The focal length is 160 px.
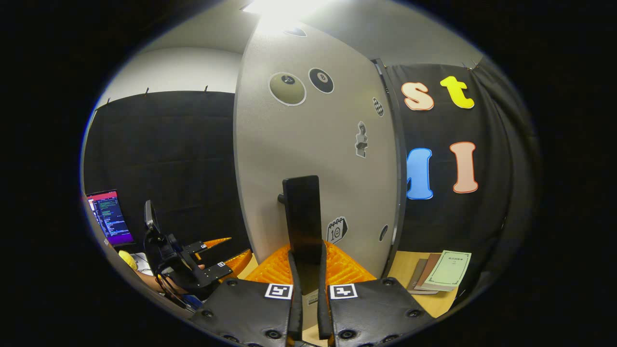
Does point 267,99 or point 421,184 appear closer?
point 267,99

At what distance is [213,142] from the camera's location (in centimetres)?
70.7

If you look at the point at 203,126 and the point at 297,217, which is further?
the point at 203,126

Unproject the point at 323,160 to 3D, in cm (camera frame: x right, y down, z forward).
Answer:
(1.5, -2.1, 16.4)

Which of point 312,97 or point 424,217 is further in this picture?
point 424,217

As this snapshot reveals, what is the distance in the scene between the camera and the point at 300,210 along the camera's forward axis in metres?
0.111

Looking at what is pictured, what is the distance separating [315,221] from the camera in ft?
0.392

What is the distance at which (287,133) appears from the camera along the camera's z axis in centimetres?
13.9

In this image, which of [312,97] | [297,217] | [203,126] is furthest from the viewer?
[203,126]

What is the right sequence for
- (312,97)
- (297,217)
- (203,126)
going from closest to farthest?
(297,217) → (312,97) → (203,126)

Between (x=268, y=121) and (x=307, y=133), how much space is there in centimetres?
4.3

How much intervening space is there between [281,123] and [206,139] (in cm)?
78.1

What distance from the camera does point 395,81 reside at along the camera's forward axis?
0.658 metres

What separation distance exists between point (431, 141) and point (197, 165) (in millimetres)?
1236

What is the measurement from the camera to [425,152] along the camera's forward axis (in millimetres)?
638

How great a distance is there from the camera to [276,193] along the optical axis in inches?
5.05

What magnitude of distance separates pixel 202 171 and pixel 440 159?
1.248m

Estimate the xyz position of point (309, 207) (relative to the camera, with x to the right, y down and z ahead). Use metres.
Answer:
(0.000, 0.027, 0.116)

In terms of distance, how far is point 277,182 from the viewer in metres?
0.129

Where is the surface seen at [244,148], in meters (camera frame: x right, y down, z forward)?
(-0.050, -0.025, 0.110)

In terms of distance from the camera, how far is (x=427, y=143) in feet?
2.053

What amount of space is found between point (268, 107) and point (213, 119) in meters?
0.815

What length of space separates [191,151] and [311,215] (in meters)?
0.823
